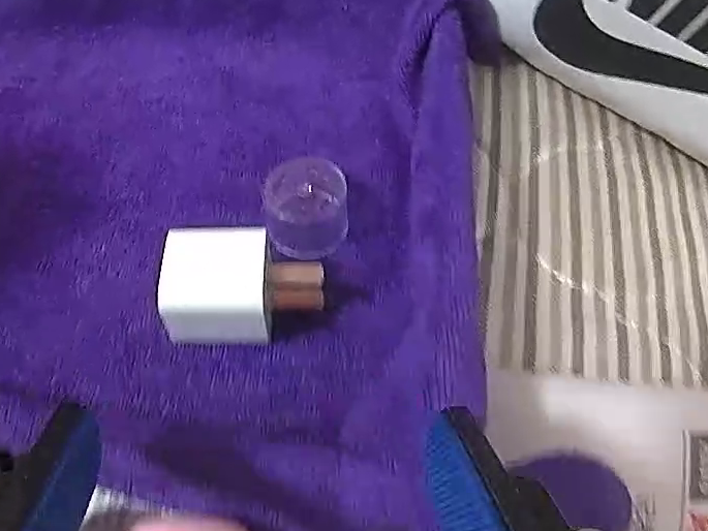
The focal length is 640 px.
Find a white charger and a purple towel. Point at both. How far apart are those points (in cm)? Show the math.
White charger: pixel (219, 284), depth ~ 16.7 cm
Purple towel: pixel (64, 117), depth ~ 25.6 cm
Offset across the image ~ 9.8 cm
Depth offset = 25.6 - 16.7 = 8.9 cm
Total distance = sqrt(offset across the image**2 + depth offset**2) = sqrt(9.8**2 + 8.9**2) = 13.2 cm
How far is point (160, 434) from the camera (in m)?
0.14
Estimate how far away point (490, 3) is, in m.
0.23
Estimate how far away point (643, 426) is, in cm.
15.4
